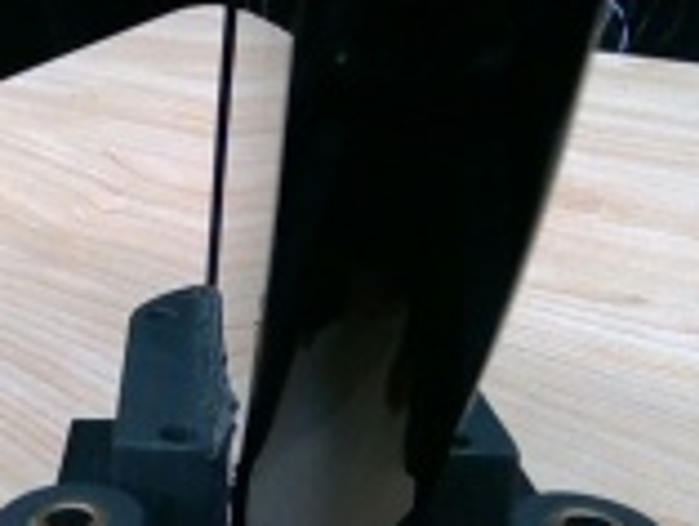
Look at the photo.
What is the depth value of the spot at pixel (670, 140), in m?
Estimated at 0.46 m.
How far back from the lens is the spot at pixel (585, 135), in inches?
It's 19 in away.
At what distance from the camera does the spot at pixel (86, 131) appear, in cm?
About 52 cm from the camera.
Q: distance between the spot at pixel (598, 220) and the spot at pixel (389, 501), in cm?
roughly 35 cm
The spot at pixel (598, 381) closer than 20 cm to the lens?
No.
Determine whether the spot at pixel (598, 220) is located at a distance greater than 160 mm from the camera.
Yes.
